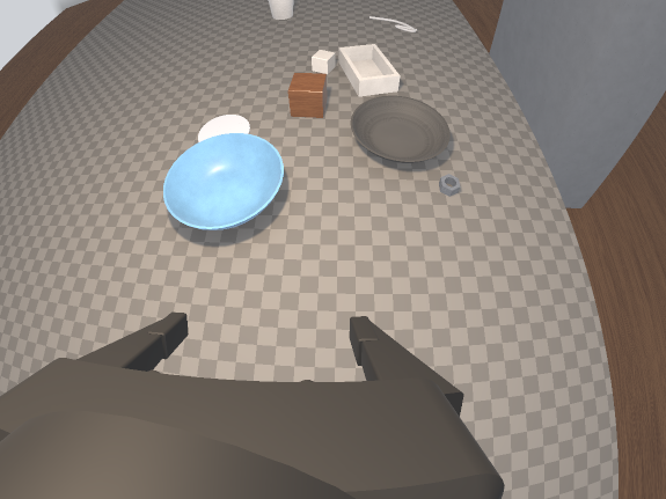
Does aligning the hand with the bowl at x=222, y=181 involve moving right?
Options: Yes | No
No
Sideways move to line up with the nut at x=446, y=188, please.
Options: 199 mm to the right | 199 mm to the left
199 mm to the right
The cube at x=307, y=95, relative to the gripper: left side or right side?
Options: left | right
right
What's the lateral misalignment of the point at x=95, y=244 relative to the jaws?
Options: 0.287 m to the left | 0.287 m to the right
0.287 m to the left
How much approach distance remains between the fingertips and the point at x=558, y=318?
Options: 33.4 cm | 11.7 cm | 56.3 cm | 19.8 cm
19.8 cm
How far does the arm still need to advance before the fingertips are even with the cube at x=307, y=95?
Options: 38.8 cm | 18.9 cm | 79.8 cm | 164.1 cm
38.8 cm
